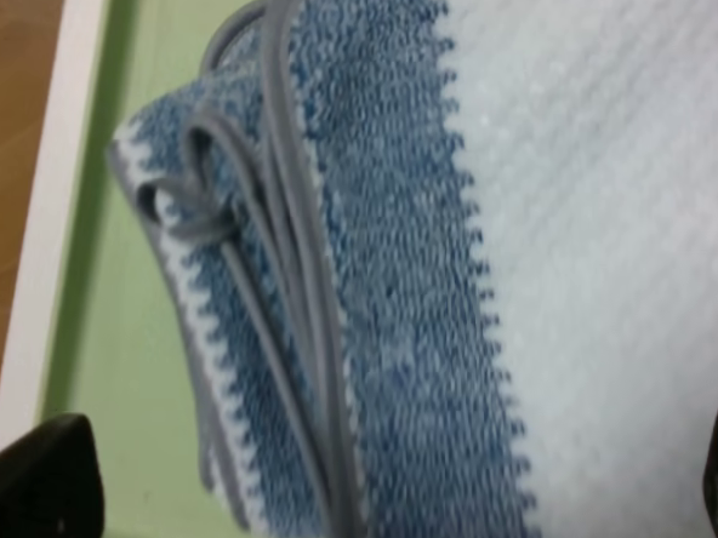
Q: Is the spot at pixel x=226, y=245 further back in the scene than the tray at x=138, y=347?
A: Nope.
